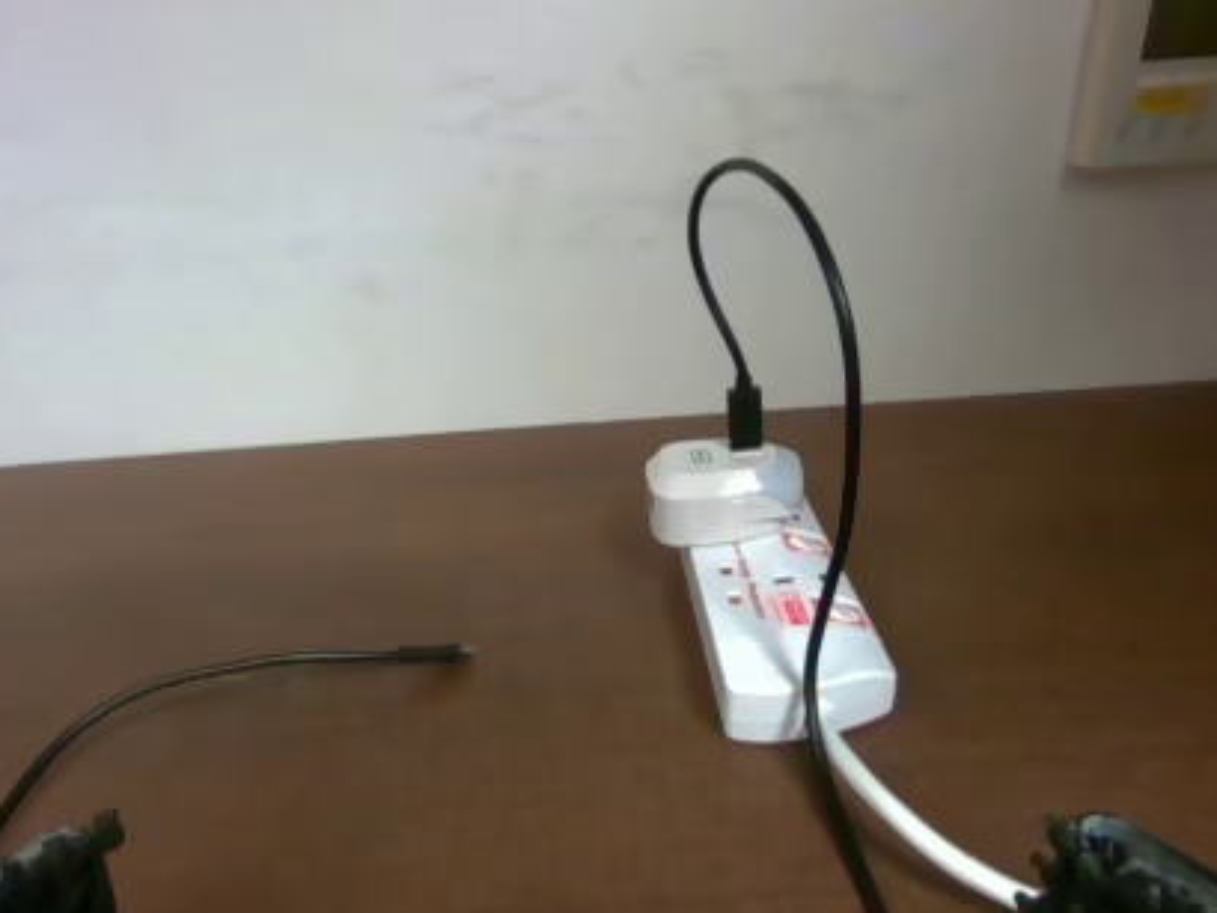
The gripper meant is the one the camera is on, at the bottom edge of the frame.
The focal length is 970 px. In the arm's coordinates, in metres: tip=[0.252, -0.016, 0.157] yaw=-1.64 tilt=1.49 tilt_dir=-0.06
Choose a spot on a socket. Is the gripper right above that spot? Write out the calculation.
Socket: at (784, 608)
Spot straight below the gripper: below the picture
Gap right in the picture ≈ 0.069 m
Gap up in the picture ≈ 0.257 m
Picture right, in the arm's axes = (cos(yaw), sin(yaw)) = (cos(-1.64), sin(-1.64)) = (-0.069, -0.998)
Picture up, in the arm's axes = (-sin(yaw), cos(yaw)) = (0.998, -0.069)
Move = gap right × picture right + gap up × picture up = 0.069 × (-0.069, -0.998) + 0.257 × (0.998, -0.069) = (0.252, -0.087) m
Goal = tip + move = (0.252, -0.016) + (0.252, -0.087) = (0.504, -0.103) m
Distance to move = √(0.252² + (-0.087)²) = 0.267 m
Lined up (within 0.02 m)? 0.267 ≥ 0.02, so no
